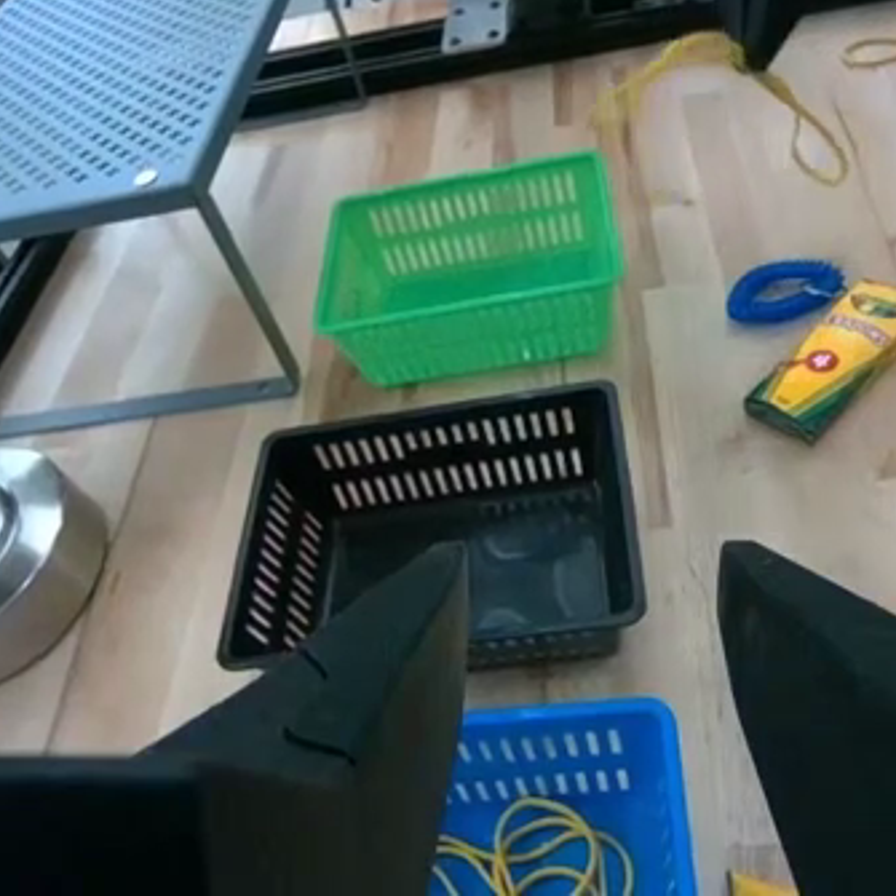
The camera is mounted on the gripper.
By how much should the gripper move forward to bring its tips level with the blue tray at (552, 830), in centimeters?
13.3 cm
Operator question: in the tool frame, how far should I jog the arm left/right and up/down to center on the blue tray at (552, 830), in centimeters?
0.1 cm to the right, 17.5 cm down
